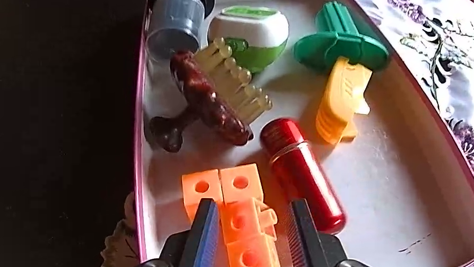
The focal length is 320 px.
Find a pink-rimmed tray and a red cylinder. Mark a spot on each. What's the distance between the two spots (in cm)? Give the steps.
Pink-rimmed tray: pixel (419, 220), depth ≈ 17.0 cm
Red cylinder: pixel (300, 176), depth ≈ 16.2 cm
Gap in the image plane ≈ 8.6 cm
Depth gap = 17.0 - 16.2 = 0.8 cm
Distance = sqrt(gap in the image plane^2 + depth gap^2) = sqrt(8.6^2 + 0.8^2) = 8.6 cm
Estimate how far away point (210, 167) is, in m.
0.185
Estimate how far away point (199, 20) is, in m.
0.231
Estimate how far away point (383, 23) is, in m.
0.300
